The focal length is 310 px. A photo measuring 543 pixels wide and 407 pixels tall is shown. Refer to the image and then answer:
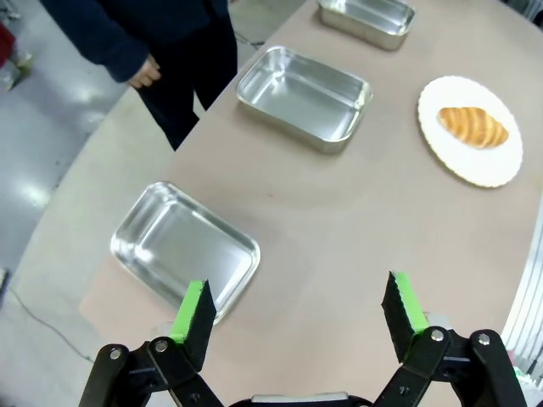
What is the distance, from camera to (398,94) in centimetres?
48.4

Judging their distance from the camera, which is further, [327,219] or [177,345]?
[327,219]

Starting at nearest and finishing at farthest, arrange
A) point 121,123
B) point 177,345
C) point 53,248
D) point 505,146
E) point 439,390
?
point 177,345 < point 439,390 < point 505,146 < point 53,248 < point 121,123

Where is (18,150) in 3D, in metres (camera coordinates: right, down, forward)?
(-1.727, -0.393, 1.561)

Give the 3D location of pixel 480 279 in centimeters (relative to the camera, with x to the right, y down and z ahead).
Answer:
(31.7, 10.8, 38.2)

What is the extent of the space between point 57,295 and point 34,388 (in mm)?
616

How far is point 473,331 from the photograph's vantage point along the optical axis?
1.178 ft

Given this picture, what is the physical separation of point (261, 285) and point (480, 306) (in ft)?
1.086

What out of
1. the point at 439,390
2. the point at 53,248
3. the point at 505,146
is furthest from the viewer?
the point at 53,248

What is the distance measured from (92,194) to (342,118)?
1443 millimetres

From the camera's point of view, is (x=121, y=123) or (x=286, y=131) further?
(x=121, y=123)

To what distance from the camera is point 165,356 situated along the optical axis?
8.9cm

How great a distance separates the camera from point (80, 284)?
1.309 meters

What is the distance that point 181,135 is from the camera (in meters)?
0.993

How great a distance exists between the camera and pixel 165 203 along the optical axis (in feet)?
1.396

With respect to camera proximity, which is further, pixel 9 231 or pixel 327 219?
pixel 9 231

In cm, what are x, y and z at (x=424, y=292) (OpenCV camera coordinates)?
(21.5, 11.8, 38.4)

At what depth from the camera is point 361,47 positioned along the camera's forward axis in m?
0.522

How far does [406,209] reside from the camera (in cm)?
42.3

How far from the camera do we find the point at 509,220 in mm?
405

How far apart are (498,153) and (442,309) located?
0.955ft

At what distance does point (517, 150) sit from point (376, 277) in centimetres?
36.7

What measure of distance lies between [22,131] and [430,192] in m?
2.373
